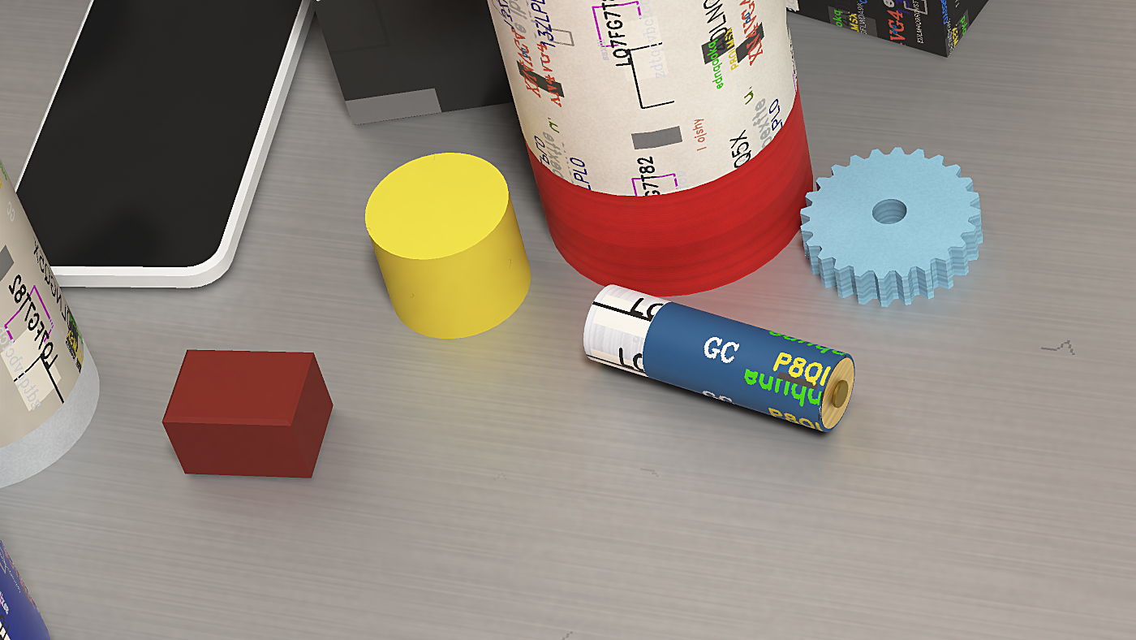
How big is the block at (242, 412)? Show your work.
Actual size ≈ 4.4 cm
Opposite edges: (166, 410), (330, 416)
Size in pixels = √((330 - 166)² + (416 - 410)²) = 164 px
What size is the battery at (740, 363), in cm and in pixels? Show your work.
Actual size ≈ 7.3 cm
Opposite edges: (588, 316), (850, 397)
Size in pixels = √((850 - 588)² + (397 - 316)²) = 274 px
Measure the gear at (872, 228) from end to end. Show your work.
Actual size ≈ 4.8 cm
Opposite edges: (802, 236), (980, 218)
Size in pixels = √((980 - 802)² + (236 - 218)²) = 179 px
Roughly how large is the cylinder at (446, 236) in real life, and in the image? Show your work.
Actual size ≈ 5.1 cm
Opposite edges: (420, 157), (479, 333)
Size in pixels = √((479 - 420)² + (333 - 157)²) = 186 px
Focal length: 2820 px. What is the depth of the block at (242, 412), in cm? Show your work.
Depth = focal length × actual size / size in pixels = 2820 × 4.4 / 164 = 75.7 cm
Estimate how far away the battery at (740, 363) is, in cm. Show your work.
Depth = focal length × actual size / size in pixels = 2820 × 7.3 / 274 = 75.1 cm
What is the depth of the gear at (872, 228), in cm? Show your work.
Depth = focal length × actual size / size in pixels = 2820 × 4.8 / 179 = 75.6 cm
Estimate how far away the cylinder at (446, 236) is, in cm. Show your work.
Depth = focal length × actual size / size in pixels = 2820 × 5.1 / 186 = 77.3 cm
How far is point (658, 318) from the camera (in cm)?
73.7
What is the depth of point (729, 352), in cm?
72.6
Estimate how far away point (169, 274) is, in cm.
80.1
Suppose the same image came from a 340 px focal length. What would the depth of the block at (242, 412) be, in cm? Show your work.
Depth = focal length × actual size / size in pixels = 340 × 4.4 / 164 = 9.1 cm
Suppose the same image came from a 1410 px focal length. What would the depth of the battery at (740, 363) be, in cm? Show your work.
Depth = focal length × actual size / size in pixels = 1410 × 7.3 / 274 = 37.6 cm
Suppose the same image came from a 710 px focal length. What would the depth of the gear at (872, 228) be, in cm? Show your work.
Depth = focal length × actual size / size in pixels = 710 × 4.8 / 179 = 19.0 cm
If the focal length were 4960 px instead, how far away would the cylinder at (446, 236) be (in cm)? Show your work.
Depth = focal length × actual size / size in pixels = 4960 × 5.1 / 186 = 136.0 cm
